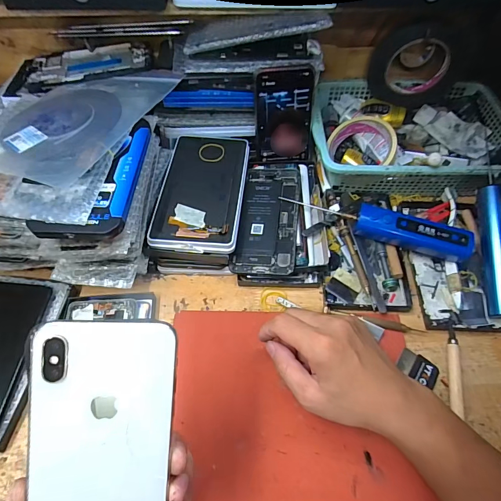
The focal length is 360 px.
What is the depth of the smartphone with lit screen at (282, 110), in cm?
47.1
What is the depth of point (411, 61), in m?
0.480
